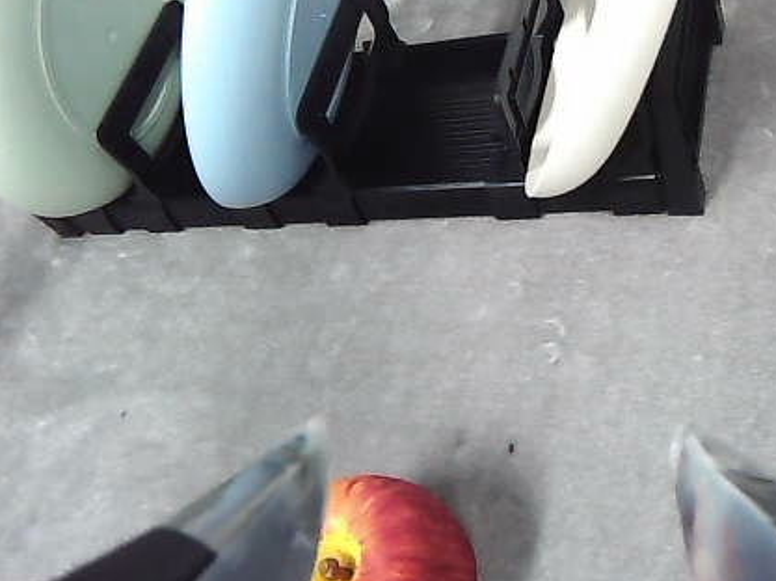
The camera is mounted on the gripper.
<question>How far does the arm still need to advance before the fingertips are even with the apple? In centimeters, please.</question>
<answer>roughly 10.2 cm</answer>
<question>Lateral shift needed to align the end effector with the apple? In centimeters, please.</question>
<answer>left by 3.9 cm</answer>
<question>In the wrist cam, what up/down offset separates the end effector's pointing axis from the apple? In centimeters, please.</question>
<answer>down by 11.2 cm</answer>
